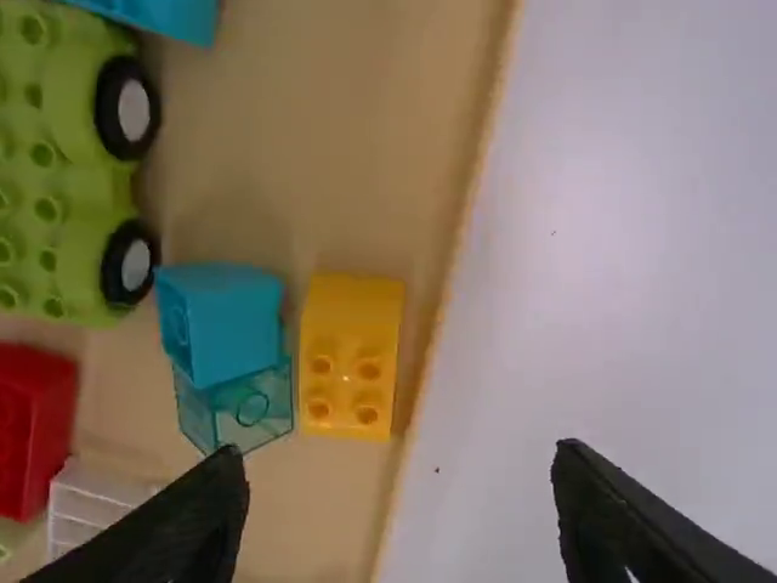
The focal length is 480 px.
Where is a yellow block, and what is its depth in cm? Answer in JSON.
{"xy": [352, 352], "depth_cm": 15.5}
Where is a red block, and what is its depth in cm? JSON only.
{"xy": [30, 425], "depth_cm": 17.4}
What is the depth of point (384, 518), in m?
0.204
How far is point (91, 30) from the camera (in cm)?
12.5
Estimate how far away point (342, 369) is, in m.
0.157
